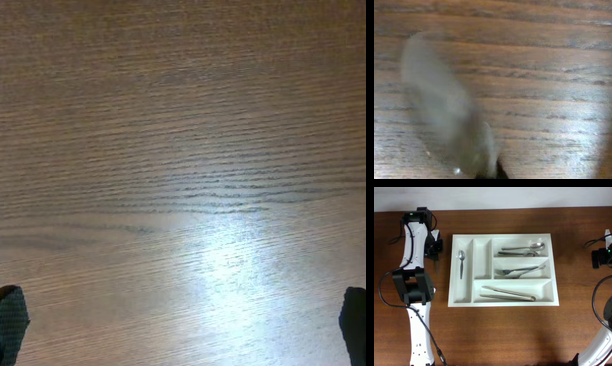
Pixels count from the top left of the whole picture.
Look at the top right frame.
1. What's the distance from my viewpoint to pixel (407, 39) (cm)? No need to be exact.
7 centimetres
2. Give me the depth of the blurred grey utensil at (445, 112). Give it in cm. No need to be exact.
8 centimetres
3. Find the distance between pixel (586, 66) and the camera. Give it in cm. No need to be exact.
8 centimetres
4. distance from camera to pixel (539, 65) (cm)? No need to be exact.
7 centimetres
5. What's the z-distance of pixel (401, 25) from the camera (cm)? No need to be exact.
7 centimetres
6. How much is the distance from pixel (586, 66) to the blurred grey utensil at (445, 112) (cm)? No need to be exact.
5 centimetres
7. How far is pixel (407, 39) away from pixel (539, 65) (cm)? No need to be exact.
4 centimetres
